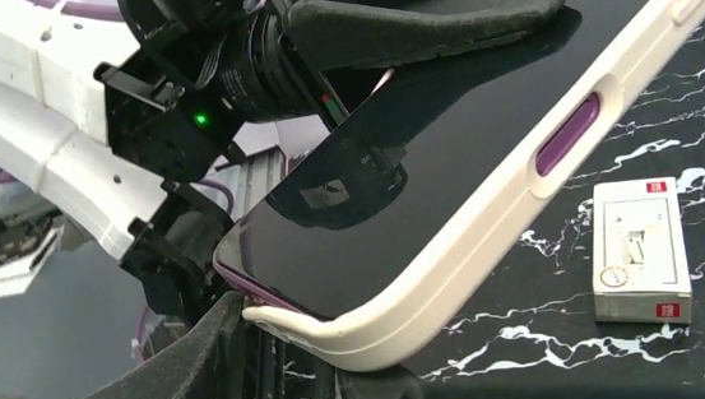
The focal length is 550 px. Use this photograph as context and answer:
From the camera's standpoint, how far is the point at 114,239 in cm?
40.4

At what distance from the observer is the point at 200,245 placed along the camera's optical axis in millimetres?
423

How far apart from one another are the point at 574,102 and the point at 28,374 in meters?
0.644

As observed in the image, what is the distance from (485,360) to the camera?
0.394 m

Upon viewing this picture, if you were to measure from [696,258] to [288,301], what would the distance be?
0.393m

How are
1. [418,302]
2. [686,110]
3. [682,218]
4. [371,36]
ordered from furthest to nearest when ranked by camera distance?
1. [686,110]
2. [682,218]
3. [371,36]
4. [418,302]

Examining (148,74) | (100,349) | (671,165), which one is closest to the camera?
(148,74)

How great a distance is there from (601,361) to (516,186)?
326 mm

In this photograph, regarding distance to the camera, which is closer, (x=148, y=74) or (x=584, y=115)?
(x=584, y=115)

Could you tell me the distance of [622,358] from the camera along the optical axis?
0.361 m

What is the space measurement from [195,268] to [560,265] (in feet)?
0.920

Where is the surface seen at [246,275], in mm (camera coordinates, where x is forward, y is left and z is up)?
(115, 23, -16)

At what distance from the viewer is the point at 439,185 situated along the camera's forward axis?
99 mm

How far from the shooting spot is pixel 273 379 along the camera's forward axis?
0.420ft

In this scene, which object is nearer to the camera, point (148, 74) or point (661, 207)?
point (148, 74)

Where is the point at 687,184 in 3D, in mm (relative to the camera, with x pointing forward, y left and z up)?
(454, -262, 11)

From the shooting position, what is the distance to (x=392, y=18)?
14.9 centimetres

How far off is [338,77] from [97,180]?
0.925 feet

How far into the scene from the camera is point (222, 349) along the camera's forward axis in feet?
0.324

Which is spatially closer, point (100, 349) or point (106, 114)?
point (106, 114)

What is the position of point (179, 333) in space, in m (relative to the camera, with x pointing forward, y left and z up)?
(0.525, 0.171, -0.131)

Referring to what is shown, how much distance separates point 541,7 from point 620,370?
305 mm

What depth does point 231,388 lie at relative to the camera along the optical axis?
80 millimetres
